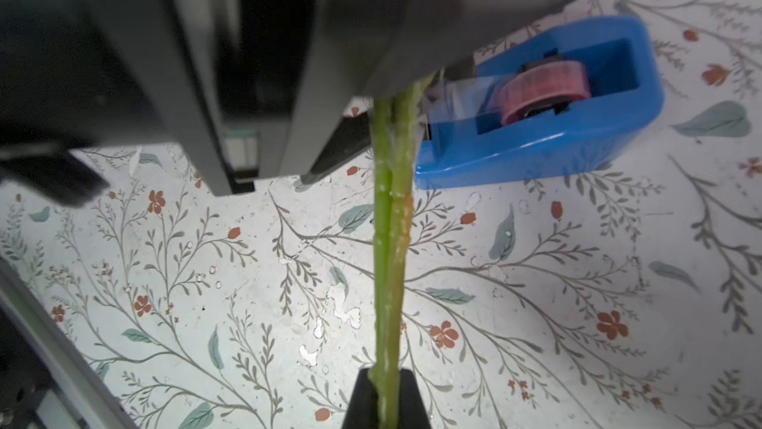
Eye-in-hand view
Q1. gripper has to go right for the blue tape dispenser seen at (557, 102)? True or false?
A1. True.

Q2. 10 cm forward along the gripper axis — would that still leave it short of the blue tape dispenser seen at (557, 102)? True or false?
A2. False.

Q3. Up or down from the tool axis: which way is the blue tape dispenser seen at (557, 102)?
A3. Up.

